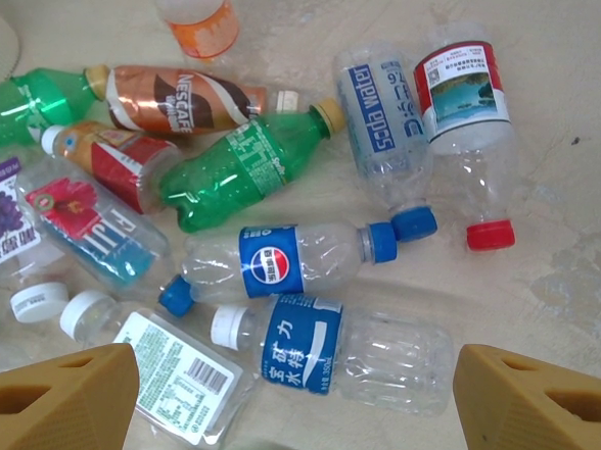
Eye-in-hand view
Tell me how far into the scene pixel (307, 63) sits, measured from the camera. Give it in inches. Format: JSON Answer: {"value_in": 15.5}
Tell me how far into the scene the Pepsi bottle at (275, 260) sits, measured from the camera. Give it in inches. Format: JSON Answer: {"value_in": 11.2}
Tell me how far into the scene pixel (260, 100) sits, measured from the camera. Give it in inches. Format: JSON Answer: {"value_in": 13.6}
